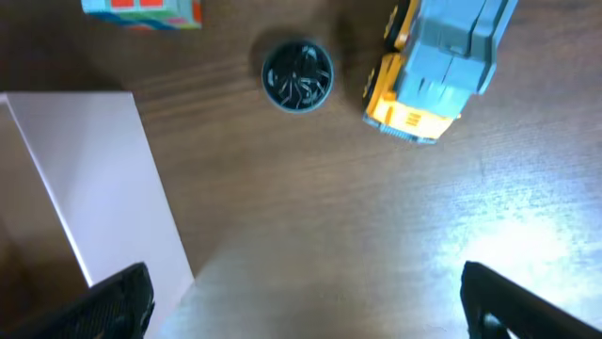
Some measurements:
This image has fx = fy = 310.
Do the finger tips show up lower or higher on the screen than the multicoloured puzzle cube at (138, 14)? lower
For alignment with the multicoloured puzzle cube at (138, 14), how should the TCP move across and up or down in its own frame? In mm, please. left by 104 / up by 80
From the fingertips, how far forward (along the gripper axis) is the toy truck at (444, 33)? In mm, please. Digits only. 108
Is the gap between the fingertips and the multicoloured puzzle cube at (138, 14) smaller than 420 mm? yes
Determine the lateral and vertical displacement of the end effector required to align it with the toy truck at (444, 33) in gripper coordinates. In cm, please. right by 7.8 / up by 6.9
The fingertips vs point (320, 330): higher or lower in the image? higher
